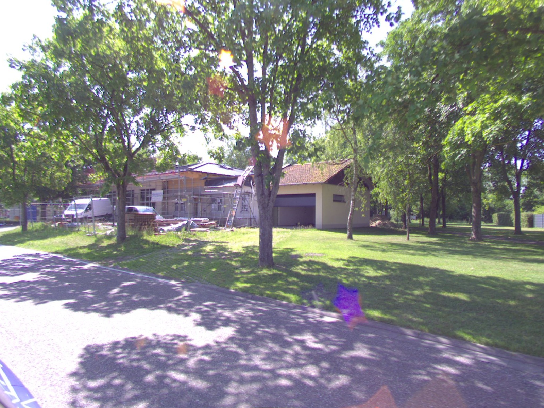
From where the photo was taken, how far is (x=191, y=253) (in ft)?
38.0

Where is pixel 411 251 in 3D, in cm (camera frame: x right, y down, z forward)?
(483, 160, 1181)

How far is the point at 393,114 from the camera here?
5.01 meters

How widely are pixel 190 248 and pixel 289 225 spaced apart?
646 inches

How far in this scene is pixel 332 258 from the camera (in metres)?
10.1

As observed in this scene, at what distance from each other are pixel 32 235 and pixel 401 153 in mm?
20676

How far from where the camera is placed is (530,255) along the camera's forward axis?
38.0 ft

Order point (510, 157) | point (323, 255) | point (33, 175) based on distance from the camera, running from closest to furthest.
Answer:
point (323, 255) → point (33, 175) → point (510, 157)

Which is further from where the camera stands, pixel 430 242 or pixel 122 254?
pixel 430 242

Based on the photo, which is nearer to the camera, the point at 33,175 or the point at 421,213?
the point at 33,175

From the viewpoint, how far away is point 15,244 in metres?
16.3

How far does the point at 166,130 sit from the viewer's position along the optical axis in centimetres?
1501

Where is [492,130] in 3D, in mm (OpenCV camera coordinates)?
(6447, -2093, 9968)

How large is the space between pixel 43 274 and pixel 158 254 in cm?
381

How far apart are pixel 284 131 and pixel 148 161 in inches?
290

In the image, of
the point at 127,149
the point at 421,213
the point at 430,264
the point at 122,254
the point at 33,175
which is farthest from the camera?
the point at 421,213

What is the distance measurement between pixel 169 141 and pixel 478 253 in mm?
14185

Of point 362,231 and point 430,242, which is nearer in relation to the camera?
point 430,242

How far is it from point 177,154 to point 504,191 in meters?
29.8

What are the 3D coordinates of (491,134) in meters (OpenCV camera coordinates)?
(6.45, -1.99, 9.98)

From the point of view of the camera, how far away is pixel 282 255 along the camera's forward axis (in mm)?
10608

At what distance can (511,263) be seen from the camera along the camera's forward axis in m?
9.34

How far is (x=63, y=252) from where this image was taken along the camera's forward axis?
12709mm
